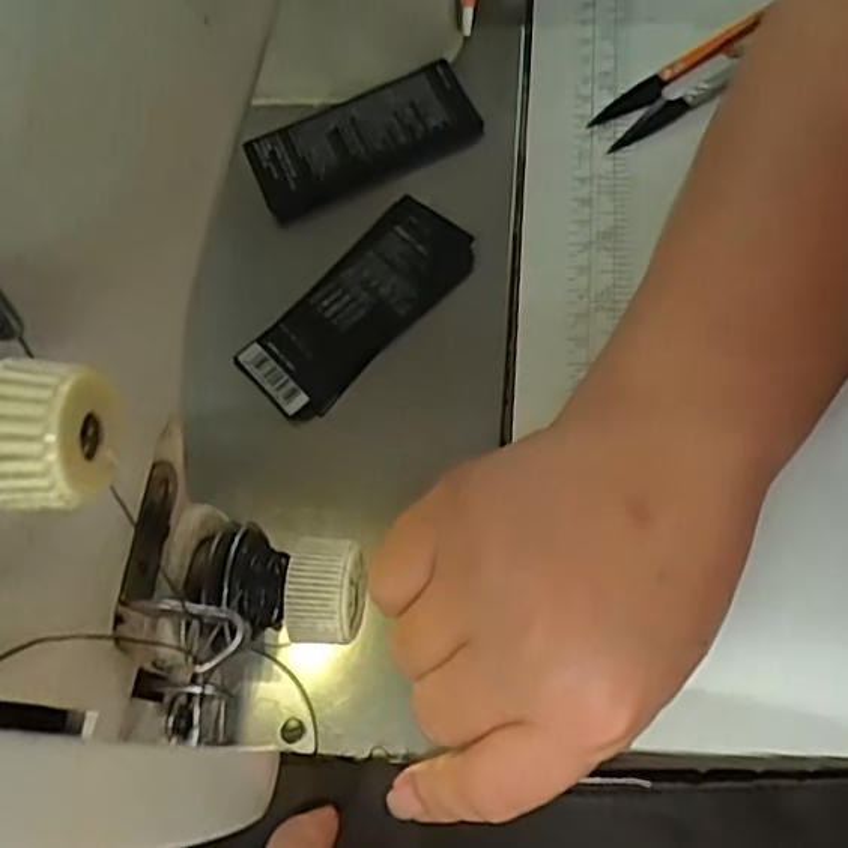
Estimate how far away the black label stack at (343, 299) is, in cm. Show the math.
Opposite edges: (267, 397), (450, 221)
True size: about 9.5 cm
Apparent size = sqrt((450 - 267)^2 + (397 - 221)^2) = 254 px
Focal length: about 850 px
Depth = focal length * true size / apparent size = 850 * 9.5 / 254 = 31.8 cm
